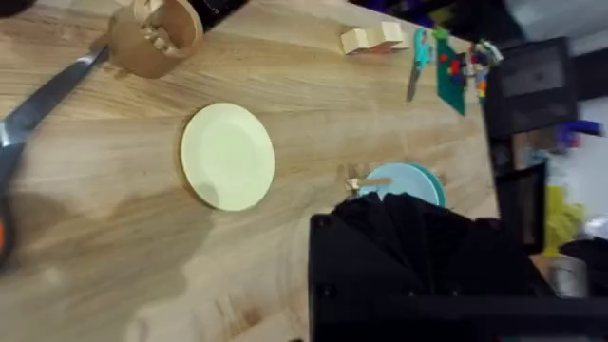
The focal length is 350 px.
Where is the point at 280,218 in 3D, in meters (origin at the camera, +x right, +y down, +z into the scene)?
(-0.025, 0.052, 0.416)

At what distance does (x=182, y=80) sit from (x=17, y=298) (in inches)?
8.76

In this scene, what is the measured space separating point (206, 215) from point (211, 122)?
9.5cm

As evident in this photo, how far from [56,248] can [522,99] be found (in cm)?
214.6

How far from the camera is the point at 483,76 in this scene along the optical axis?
0.814 metres

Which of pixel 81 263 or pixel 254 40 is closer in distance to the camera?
pixel 81 263

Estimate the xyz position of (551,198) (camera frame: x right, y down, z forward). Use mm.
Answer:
(1469, 139, 2030)

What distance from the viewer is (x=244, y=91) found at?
399mm

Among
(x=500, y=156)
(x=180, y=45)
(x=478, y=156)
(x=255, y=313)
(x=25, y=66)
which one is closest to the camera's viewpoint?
(x=25, y=66)

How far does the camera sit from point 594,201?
205.5cm

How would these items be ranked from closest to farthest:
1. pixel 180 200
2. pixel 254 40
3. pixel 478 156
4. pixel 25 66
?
pixel 25 66
pixel 180 200
pixel 254 40
pixel 478 156

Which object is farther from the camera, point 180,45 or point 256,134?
point 256,134

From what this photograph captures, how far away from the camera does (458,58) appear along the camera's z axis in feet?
2.784

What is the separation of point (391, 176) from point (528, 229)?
3.670 feet

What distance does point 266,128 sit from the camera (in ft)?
1.366

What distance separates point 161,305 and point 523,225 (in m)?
1.409

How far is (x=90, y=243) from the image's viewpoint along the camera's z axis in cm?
27.0

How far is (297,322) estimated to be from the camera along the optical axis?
0.414 m

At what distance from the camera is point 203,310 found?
330 millimetres

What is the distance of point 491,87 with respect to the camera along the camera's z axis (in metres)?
1.908

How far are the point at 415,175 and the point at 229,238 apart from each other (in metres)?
0.261

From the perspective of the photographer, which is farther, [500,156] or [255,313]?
[500,156]

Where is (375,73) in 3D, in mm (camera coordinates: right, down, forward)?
(132, -178, 612)
